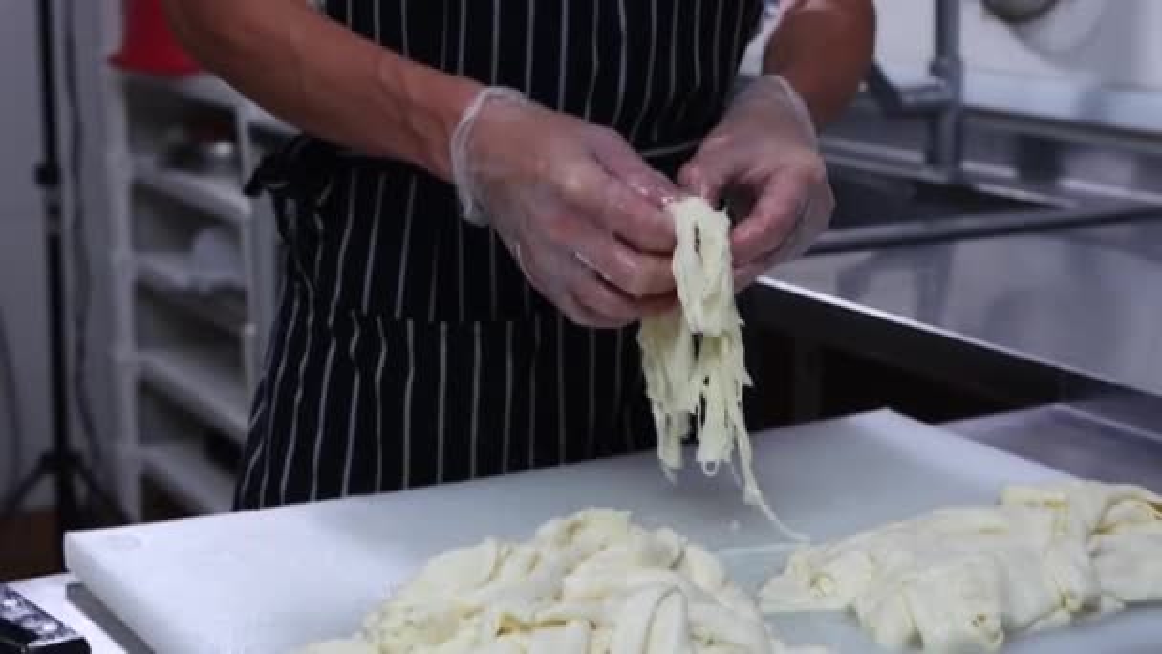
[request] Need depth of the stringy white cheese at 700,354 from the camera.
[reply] 1.68 m.
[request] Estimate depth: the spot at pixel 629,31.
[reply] 1.86 m.
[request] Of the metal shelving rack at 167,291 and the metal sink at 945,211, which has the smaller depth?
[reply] The metal sink.
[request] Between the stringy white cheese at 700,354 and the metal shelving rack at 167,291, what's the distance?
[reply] 2.05 m.
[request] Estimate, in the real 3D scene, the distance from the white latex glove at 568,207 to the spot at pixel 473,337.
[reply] 0.24 m.
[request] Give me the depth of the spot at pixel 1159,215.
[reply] 2.39 m.
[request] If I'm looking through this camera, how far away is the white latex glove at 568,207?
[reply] 1.62 m.
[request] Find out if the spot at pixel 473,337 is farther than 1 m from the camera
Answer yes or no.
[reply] Yes.
